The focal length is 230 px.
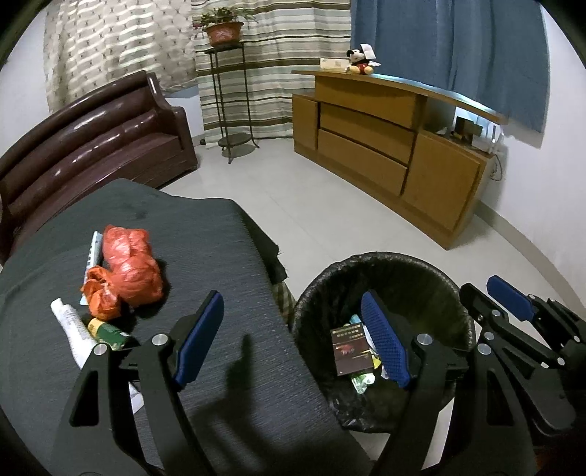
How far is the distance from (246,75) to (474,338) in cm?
210.3

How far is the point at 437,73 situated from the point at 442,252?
1.06 meters

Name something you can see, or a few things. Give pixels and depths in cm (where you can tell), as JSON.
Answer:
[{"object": "dark grey cloth", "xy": [201, 238], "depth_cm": 21.3}, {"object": "white tube", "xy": [71, 331]}, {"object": "metal plant stand", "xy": [226, 103]}, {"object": "red plastic bag", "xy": [128, 267], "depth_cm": 14.0}, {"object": "black liner", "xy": [403, 264], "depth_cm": 30.4}, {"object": "brown leather sofa", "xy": [91, 147]}]

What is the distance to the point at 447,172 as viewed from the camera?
29.90 inches

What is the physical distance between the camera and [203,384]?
115mm

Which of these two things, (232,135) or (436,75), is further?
(232,135)

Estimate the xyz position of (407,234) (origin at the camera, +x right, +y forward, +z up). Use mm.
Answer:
(567, 1031, 13)

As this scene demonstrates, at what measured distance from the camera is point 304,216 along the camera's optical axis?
1171 mm

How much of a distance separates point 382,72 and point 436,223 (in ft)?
3.68

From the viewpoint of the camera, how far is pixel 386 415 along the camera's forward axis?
7.03 inches

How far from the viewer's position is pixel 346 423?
0.539 ft

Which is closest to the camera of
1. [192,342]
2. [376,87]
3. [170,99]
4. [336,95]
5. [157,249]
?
[192,342]

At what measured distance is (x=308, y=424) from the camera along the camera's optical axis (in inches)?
3.84

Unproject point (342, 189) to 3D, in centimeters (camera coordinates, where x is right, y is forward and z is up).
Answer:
(29.5, 133.1, 28.9)

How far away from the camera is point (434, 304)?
0.893 ft

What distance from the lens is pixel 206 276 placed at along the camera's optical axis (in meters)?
0.18

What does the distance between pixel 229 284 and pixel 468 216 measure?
1.15 m

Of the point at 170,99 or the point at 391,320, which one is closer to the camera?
the point at 391,320
